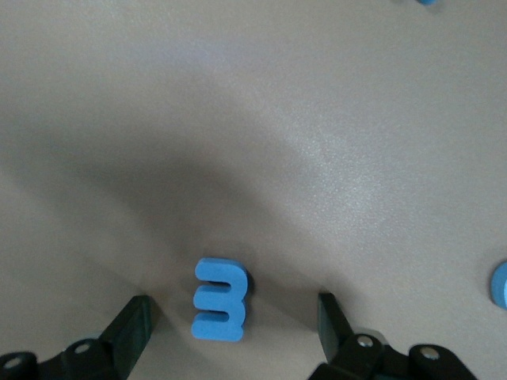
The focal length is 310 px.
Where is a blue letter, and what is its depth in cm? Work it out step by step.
Position in the image: (220, 300)
Edges: (218, 340), (223, 259)
Apparent span = √((223 − 218)² + (340 − 259)²) = 81 px
Actual span ≈ 3.7 cm
Distance = focal length × actual span / apparent span = 310 × 3.7 / 81 = 14.2 cm
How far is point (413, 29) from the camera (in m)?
0.134
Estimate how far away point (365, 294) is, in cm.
14.4
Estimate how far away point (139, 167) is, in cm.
13.9
